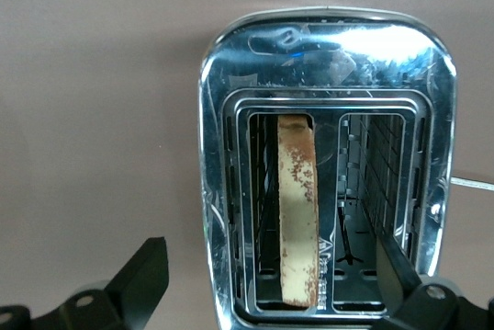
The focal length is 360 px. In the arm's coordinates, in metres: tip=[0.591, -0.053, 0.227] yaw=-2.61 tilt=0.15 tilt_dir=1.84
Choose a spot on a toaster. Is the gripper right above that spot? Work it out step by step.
Toaster: at (368, 76)
Where the gripper would land: (276, 214)
Gap right in the image ≈ 0.050 m
Gap up in the image ≈ 0.068 m
Image right, in the arm's axes = (cos(yaw), sin(yaw)) = (cos(-2.61), sin(-2.61)) = (-0.862, -0.507)
Image up, in the arm's axes = (-sin(yaw), cos(yaw)) = (0.507, -0.862)
Move = gap right · image right + gap up · image up = 0.050 · (-0.862, -0.507) + 0.068 · (0.507, -0.862) = (-0.009, -0.084) m
Target = tip + move = (0.591, -0.053) + (-0.009, -0.084) = (0.582, -0.137) m
Distance to move = √((-0.009)² + (-0.084)²) = 0.084 m
Lined up (within 0.02 m)? 0.084 ≥ 0.02, so no
